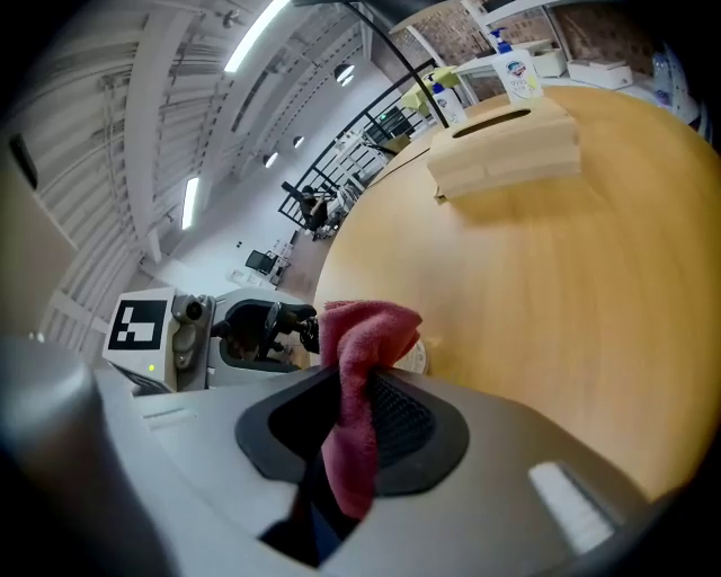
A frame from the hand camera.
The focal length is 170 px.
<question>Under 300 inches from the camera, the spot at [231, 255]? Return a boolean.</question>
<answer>True</answer>
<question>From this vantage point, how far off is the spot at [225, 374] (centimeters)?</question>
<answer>About 11.2 centimeters.</answer>
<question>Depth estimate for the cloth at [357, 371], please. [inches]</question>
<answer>Depth: 3.6 inches.</answer>
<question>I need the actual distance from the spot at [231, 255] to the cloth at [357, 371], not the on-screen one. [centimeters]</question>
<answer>About 470.1 centimeters, straight-line.</answer>
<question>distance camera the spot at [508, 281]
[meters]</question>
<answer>The camera is 0.146 meters from the spot at [508, 281].</answer>
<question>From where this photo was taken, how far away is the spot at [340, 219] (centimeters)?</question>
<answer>The spot at [340, 219] sits about 275.6 centimeters away.</answer>
